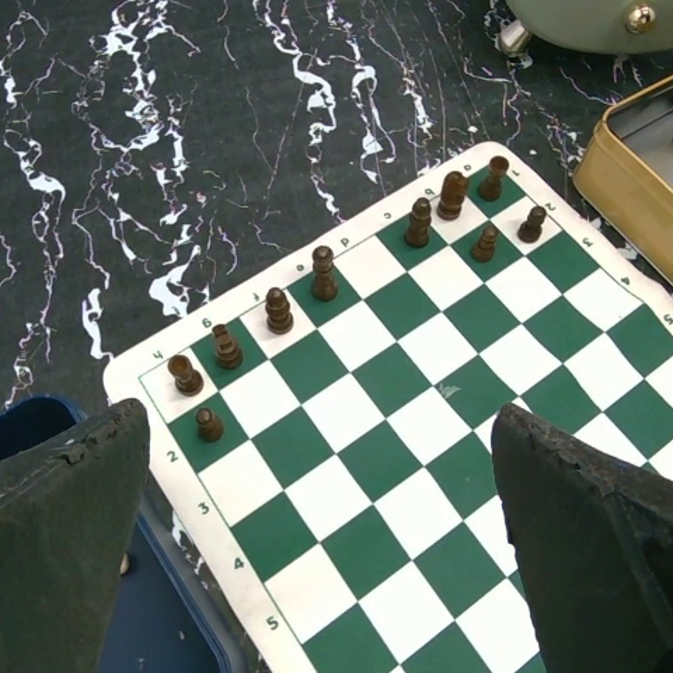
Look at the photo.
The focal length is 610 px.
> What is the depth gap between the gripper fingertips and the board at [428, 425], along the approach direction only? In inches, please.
4.4
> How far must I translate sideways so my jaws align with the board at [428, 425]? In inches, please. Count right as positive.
2.5
